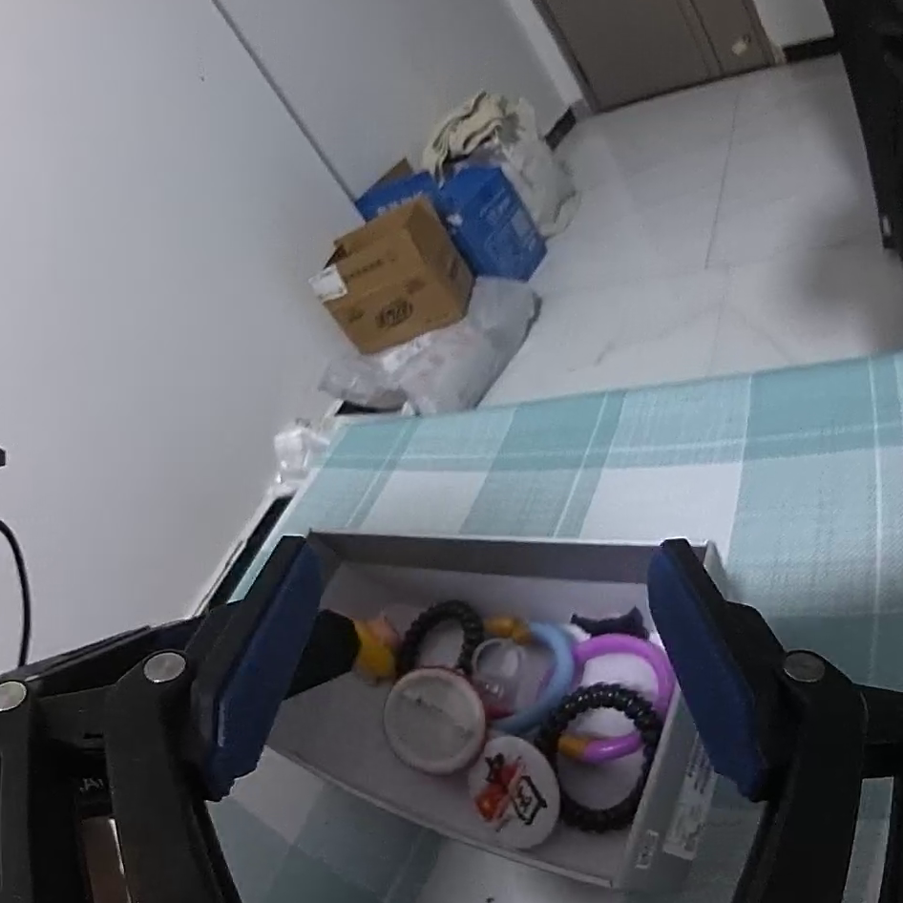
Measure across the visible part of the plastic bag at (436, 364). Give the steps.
True span: about 42.0 cm
Edge pixels: (364, 405), (538, 308)
Apparent span = sqrt((538 - 364)^2 + (405 - 308)^2) = 199 px
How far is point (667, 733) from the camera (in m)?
0.12
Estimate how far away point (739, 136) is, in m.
1.50
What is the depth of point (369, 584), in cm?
26.8
